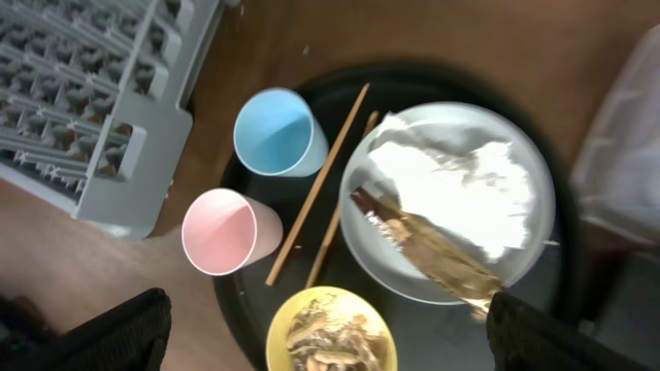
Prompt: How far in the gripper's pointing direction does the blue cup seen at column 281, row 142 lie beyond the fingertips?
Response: 265 mm ahead.

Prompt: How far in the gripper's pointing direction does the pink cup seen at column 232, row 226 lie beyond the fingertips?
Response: 221 mm ahead.

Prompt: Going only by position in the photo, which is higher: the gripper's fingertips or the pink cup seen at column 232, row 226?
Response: The pink cup seen at column 232, row 226 is higher in the photo.

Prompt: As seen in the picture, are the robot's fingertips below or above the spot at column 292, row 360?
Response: In the picture, the robot's fingertips are above the spot at column 292, row 360.

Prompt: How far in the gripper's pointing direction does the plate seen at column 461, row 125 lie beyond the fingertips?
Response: 246 mm ahead.

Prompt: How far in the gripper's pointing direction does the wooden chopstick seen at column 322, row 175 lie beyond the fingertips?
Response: 261 mm ahead.

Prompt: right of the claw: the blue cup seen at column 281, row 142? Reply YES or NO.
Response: NO

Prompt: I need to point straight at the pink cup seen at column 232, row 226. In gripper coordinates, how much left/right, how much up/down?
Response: The gripper should go 98 mm left and 109 mm down.

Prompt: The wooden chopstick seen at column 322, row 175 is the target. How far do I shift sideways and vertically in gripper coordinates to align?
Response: Move 7 mm left and 70 mm down.

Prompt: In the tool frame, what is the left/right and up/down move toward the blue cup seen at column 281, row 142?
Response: The sideways and vertical offset from the gripper's axis to the blue cup seen at column 281, row 142 is 50 mm left and 34 mm down.

